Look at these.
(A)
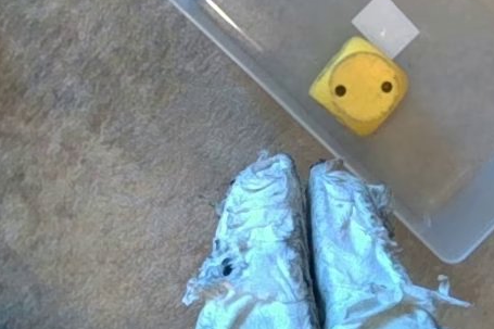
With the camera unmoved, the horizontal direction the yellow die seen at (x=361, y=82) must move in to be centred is left.
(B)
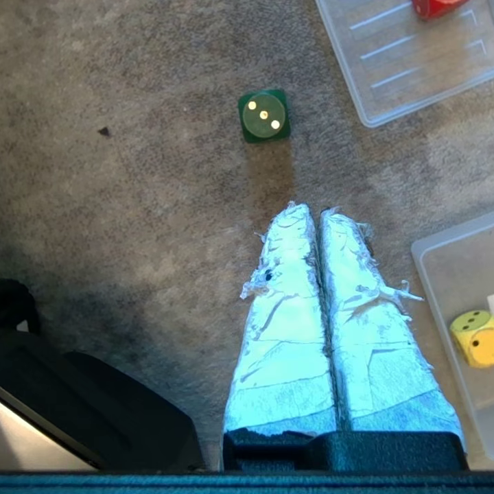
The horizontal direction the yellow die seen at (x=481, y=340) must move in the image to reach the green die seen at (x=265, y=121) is left.
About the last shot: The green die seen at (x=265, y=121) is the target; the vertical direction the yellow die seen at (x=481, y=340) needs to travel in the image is up.
